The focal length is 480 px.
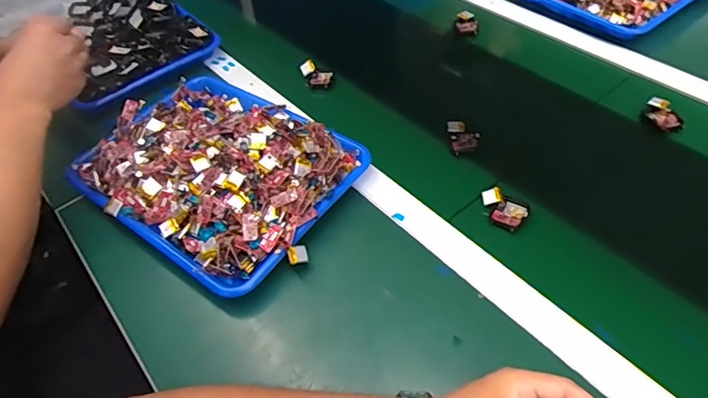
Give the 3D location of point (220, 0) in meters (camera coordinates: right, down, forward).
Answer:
(-0.405, -0.604, 1.460)

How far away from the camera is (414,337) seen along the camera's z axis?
1.523ft

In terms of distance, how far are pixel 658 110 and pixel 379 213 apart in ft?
1.299

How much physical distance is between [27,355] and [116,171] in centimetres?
34.8

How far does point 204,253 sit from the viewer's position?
51.0 cm

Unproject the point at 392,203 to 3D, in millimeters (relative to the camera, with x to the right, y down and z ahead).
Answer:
(46, 6, 565)

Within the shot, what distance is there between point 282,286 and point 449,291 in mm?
173

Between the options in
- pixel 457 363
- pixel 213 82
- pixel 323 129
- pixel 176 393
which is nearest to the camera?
pixel 176 393

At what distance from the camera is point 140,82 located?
2.349ft

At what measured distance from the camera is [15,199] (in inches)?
20.43

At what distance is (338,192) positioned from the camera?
1.802ft

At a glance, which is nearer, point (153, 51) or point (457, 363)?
point (457, 363)

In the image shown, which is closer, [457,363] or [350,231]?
[457,363]

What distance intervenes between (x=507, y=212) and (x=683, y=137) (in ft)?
0.872

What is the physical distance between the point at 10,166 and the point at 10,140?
0.091 ft

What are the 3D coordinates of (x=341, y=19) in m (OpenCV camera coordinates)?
(-0.047, -0.697, 1.866)

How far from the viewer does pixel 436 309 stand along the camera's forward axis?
47.6 centimetres

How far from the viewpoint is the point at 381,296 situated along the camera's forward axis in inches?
19.18

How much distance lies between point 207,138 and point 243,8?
1.128m

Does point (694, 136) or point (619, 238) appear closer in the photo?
point (694, 136)

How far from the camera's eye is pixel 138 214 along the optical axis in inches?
21.76

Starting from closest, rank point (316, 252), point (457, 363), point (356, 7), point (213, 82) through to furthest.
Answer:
point (457, 363) < point (316, 252) < point (213, 82) < point (356, 7)

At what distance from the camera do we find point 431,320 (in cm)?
47.1
